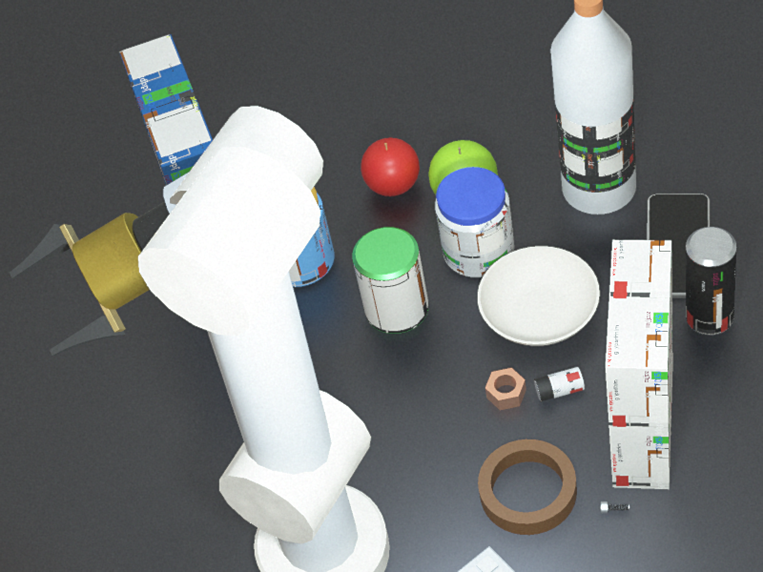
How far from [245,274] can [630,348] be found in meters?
0.476

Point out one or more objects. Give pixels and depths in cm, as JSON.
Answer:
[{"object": "can", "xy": [711, 280], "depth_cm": 195.2}, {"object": "battery", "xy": [559, 384], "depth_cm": 199.4}]

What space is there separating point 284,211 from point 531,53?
92.3 cm

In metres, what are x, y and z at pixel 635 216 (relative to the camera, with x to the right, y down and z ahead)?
(0.298, -0.081, 2.150)

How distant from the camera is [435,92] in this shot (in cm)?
231.1

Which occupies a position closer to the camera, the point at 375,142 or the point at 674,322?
the point at 674,322

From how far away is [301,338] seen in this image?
160.5cm

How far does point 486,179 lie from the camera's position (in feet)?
6.794

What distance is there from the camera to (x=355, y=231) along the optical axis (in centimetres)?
219.3

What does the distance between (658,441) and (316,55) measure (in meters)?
0.785

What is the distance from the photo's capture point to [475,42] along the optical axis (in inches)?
92.71

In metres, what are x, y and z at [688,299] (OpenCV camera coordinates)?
(0.336, 0.015, 2.008)

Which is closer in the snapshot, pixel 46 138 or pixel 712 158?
pixel 712 158

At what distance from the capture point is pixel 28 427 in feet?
6.832

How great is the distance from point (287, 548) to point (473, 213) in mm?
441

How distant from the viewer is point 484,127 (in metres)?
2.265

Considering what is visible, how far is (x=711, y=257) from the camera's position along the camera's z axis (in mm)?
1933

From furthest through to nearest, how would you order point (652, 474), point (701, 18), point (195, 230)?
point (701, 18), point (652, 474), point (195, 230)
